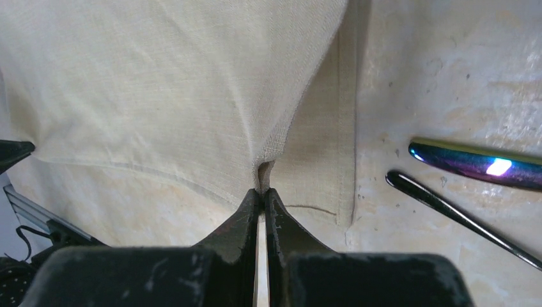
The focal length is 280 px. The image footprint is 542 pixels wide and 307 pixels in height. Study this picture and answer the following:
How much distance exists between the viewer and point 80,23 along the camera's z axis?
0.27 m

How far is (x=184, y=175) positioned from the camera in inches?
10.32

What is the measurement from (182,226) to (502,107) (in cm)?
30.3

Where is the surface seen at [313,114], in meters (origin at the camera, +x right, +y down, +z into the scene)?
(0.028, -0.027, 0.185)

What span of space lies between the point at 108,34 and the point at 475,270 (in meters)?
0.34

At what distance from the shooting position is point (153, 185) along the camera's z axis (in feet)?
1.04

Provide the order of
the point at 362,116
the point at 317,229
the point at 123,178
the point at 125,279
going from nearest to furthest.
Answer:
the point at 125,279 → the point at 362,116 → the point at 317,229 → the point at 123,178

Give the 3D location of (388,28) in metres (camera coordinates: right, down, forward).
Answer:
(0.062, -0.067, 0.145)

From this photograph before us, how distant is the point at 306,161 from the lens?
0.20m

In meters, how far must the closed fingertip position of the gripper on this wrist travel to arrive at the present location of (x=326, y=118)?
0.07

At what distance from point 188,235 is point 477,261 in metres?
0.27

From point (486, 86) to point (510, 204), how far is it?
0.218 ft

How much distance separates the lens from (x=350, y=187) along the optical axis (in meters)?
0.19

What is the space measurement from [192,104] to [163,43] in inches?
2.16

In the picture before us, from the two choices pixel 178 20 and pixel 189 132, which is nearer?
pixel 178 20

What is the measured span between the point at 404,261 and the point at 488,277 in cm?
18.8

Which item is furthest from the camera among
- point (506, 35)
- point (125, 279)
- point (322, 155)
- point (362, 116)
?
point (322, 155)

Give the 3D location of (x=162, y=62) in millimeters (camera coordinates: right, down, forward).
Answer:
(-92, -78, 232)

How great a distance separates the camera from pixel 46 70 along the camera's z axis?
338mm

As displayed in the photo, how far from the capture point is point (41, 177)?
50.2 centimetres

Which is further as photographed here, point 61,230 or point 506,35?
point 61,230

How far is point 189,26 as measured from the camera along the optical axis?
0.671ft

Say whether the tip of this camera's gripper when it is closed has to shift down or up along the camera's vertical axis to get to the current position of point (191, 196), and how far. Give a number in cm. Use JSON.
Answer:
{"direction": "down", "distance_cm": 2.3}

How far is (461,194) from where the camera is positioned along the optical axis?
15.7cm

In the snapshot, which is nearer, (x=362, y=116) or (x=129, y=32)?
(x=362, y=116)

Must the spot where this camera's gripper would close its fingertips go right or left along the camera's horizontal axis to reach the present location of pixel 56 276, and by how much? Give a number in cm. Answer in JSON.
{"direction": "left", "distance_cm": 2.1}

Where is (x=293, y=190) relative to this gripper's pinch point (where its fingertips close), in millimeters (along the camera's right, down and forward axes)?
(22, 7, 69)
